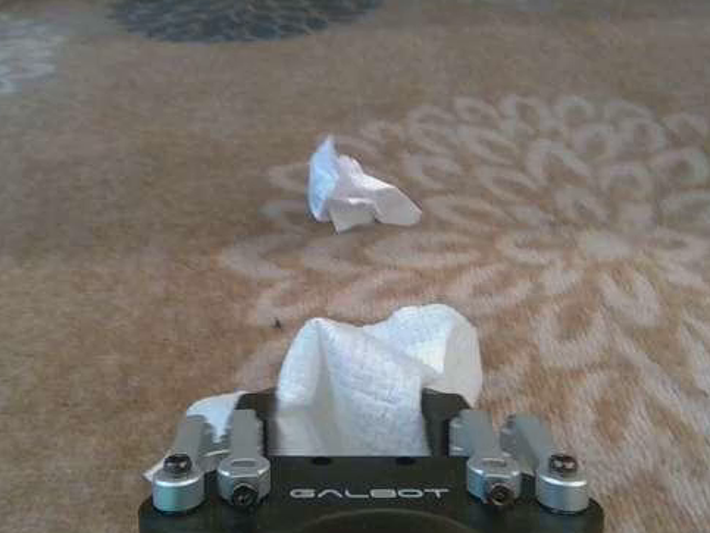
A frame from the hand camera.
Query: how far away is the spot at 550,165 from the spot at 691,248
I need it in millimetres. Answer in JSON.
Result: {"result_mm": 116}
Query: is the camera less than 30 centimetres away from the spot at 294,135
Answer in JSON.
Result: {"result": false}
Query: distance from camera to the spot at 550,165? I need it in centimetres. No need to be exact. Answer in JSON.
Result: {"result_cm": 44}
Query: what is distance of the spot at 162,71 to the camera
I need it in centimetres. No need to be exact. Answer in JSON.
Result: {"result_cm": 59}
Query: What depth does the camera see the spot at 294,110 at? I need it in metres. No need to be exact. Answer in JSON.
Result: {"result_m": 0.51}
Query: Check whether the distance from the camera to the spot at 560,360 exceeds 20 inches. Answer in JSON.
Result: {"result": false}
